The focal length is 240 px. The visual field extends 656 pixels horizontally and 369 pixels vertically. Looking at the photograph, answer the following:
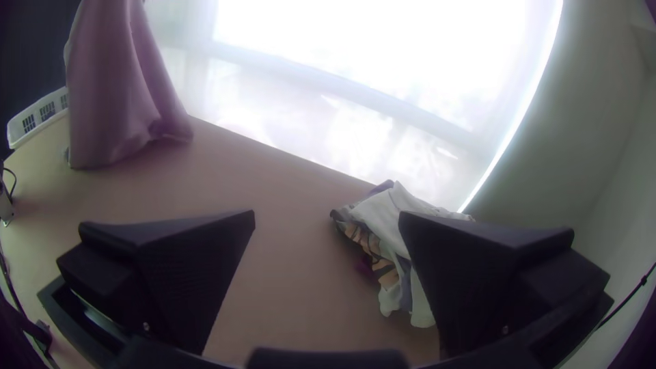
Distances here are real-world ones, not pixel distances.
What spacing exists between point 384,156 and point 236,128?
584mm

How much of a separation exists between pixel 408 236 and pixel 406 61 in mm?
682

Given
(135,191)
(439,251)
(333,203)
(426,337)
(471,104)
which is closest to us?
(439,251)

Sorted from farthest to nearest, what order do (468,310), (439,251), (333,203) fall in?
(333,203), (439,251), (468,310)

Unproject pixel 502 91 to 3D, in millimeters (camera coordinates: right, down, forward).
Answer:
(597, -225, 621)

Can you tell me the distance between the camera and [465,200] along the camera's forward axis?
854 mm

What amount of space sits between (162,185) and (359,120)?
617 millimetres

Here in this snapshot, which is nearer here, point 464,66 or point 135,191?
point 135,191

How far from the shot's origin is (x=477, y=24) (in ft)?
1.79

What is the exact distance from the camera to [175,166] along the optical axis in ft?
1.52

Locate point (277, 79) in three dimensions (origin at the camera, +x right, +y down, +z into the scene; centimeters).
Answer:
(-17.8, -26.6, 76.6)

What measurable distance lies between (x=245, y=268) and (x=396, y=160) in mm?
638

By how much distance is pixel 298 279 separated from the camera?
0.35 metres

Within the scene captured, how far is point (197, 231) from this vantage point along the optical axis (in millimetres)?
61

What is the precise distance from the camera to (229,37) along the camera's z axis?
71.8 cm

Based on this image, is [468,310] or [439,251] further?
[439,251]

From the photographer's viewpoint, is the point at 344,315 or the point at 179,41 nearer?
the point at 344,315

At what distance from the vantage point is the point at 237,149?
596 millimetres

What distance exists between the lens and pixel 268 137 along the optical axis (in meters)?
0.88

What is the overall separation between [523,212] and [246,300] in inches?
36.80

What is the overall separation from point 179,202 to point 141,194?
0.09 m

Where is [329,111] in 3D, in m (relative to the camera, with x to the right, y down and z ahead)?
(0.003, -0.154, 0.784)

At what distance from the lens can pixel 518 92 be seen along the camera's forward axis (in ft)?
1.98
